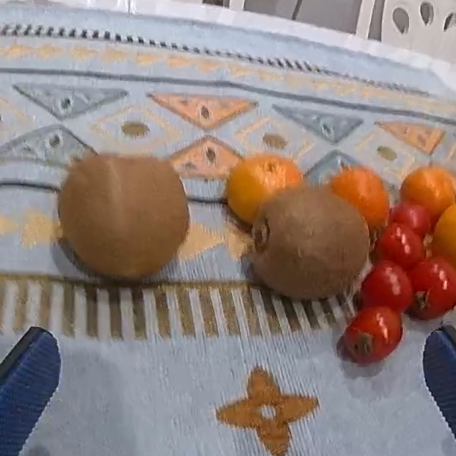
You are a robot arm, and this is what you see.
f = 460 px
1. which one's actually smaller, the kiwi seen at <123, 213> or the red tomato seen at <433, 279>?
The red tomato.
2. The cherry tomato seen at <372, 335> doesn't move. Which way, right or left, does the kiwi seen at <123, 213> need to travel in the image to reach it?
Right.
3. Seen in the photo, is the red tomato seen at <433, 279> positioned left or right of the kiwi seen at <123, 213>?
Right.
4. is the cherry tomato seen at <372, 335> down or up from the kiwi seen at <123, 213> in the frame
Down.
